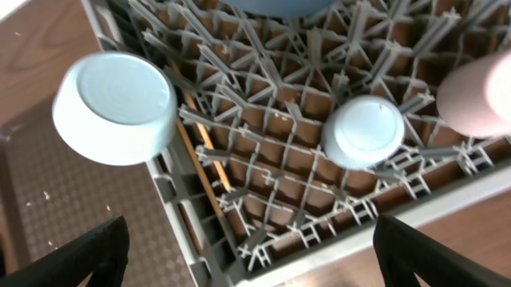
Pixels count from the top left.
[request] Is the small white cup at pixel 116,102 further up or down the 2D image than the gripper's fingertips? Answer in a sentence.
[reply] The small white cup at pixel 116,102 is further up in the 2D image.
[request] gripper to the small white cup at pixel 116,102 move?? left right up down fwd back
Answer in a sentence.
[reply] Expressed in the hand's own frame, the displacement to the small white cup at pixel 116,102 is 5.0 in to the left, 0.3 in up and 6.2 in forward.
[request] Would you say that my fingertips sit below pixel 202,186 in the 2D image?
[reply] Yes.
